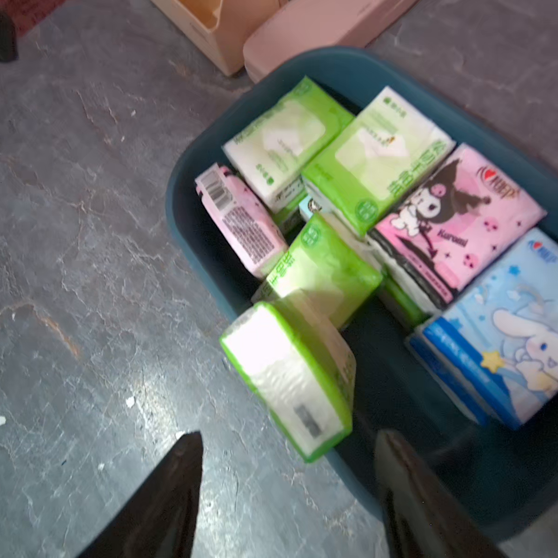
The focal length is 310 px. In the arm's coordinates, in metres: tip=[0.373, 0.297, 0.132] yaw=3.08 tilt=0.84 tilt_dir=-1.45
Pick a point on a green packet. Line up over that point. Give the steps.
Green packet: pixel (288, 353)
Spot straight below the gripper: (295, 444)
Error right in the picture ~ -0.001 m
Error up in the picture ~ 0.028 m
Picture right, in the arm's axes = (cos(yaw), sin(yaw)) = (cos(3.08), sin(3.08)) = (-0.998, 0.062)
Picture up, in the arm's axes = (-sin(yaw), cos(yaw)) = (-0.062, -0.998)
Move = error right * picture right + error up * picture up = -0.001 * (-0.998, 0.062) + 0.028 * (-0.062, -0.998) = (-0.001, -0.028) m
Goal = tip + move = (0.373, 0.297) + (-0.001, -0.028) = (0.372, 0.269) m
Distance to move = sqrt((-0.001)**2 + (-0.028)**2) = 0.028 m
Lined up before moving (within 0.02 m)? 0.028 >= 0.02, so no
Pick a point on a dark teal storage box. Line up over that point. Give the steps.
Dark teal storage box: pixel (505, 471)
Spot straight below the gripper: (295, 444)
Error right in the picture ~ 0.085 m
Error up in the picture ~ -0.014 m
Picture right, in the arm's axes = (cos(yaw), sin(yaw)) = (cos(3.08), sin(3.08)) = (-0.998, 0.062)
Picture up, in the arm's axes = (-sin(yaw), cos(yaw)) = (-0.062, -0.998)
Move = error right * picture right + error up * picture up = 0.085 * (-0.998, 0.062) + (-0.014) * (-0.062, -0.998) = (-0.084, 0.019) m
Goal = tip + move = (0.373, 0.297) + (-0.084, 0.019) = (0.289, 0.316) m
Distance to move = sqrt((-0.084)**2 + 0.019**2) = 0.086 m
Lined up before moving (within 0.02 m)? 0.086 >= 0.02, so no
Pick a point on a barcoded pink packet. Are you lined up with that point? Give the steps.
Barcoded pink packet: pixel (239, 214)
Spot straight below the gripper: (295, 444)
Error right in the picture ~ -0.040 m
Error up in the picture ~ 0.113 m
Picture right, in the arm's axes = (cos(yaw), sin(yaw)) = (cos(3.08), sin(3.08)) = (-0.998, 0.062)
Picture up, in the arm's axes = (-sin(yaw), cos(yaw)) = (-0.062, -0.998)
Move = error right * picture right + error up * picture up = -0.040 * (-0.998, 0.062) + 0.113 * (-0.062, -0.998) = (0.033, -0.115) m
Goal = tip + move = (0.373, 0.297) + (0.033, -0.115) = (0.406, 0.182) m
Distance to move = sqrt(0.033**2 + (-0.115)**2) = 0.120 m
Lined up (within 0.02 m)? 0.120 >= 0.02, so no
